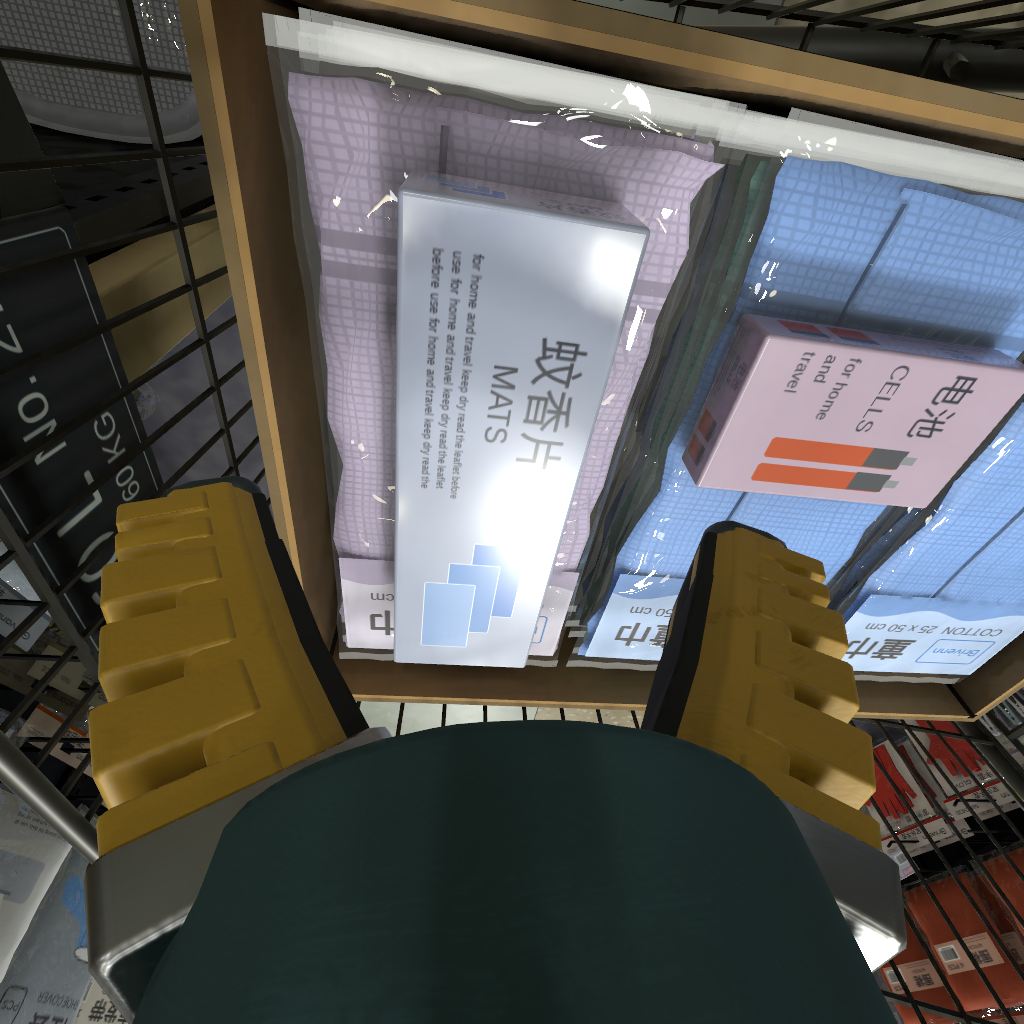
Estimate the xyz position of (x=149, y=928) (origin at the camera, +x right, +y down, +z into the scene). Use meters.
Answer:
(-0.029, 0.033, 0.041)

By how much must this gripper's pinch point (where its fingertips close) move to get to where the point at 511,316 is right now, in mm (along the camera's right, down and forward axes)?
(5, -65, 22)

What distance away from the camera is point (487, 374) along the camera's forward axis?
15.0 cm

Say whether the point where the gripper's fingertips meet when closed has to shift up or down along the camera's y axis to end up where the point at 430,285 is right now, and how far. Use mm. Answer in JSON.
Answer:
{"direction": "up", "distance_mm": 71}

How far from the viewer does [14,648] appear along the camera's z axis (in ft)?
1.656

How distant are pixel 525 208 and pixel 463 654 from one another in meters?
0.180

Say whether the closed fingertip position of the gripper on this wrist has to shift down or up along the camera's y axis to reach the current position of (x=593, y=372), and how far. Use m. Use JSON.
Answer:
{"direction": "up", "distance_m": 0.053}

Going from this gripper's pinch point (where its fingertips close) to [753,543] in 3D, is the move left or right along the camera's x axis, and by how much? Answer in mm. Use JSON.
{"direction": "right", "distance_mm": 57}

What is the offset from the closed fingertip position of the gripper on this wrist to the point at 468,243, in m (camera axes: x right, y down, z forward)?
(-0.006, -0.079, 0.010)

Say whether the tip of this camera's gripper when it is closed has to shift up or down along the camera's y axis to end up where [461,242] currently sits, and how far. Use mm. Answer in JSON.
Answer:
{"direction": "up", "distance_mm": 79}

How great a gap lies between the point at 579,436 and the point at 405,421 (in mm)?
55

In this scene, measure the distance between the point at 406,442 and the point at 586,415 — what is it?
0.057 meters

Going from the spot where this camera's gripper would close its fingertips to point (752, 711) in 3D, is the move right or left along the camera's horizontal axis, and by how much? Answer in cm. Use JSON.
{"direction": "right", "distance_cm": 3.8}

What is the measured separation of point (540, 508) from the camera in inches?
7.21

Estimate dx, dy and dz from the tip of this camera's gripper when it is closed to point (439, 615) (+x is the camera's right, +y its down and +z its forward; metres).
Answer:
(-0.026, 0.031, 0.101)

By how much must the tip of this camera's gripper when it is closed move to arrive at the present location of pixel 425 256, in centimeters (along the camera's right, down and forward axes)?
(-1.7, -7.6, 1.1)

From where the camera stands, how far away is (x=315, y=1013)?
0.030 meters

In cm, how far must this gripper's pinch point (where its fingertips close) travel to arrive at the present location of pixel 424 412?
6.2

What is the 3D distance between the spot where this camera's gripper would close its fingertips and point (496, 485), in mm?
62

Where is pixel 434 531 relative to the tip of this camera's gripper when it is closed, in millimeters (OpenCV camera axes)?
(-23, -6, 70)
